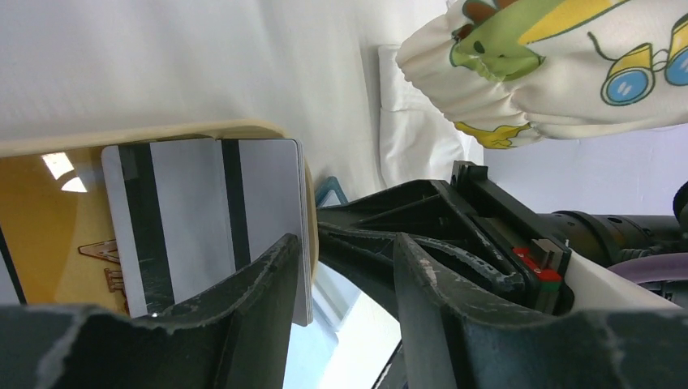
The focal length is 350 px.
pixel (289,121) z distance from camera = 22 cm
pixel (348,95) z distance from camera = 27 cm
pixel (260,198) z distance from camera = 15 cm
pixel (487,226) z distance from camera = 15 cm
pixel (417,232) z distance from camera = 17 cm
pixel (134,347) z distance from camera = 4 cm
